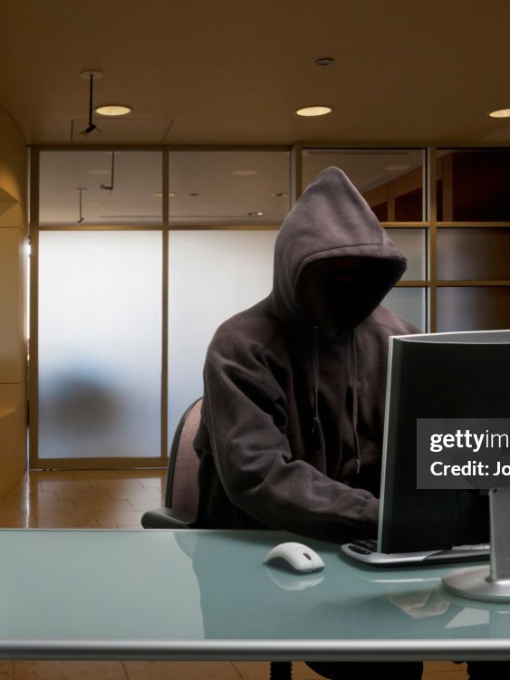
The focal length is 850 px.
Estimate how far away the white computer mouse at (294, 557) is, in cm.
147.9
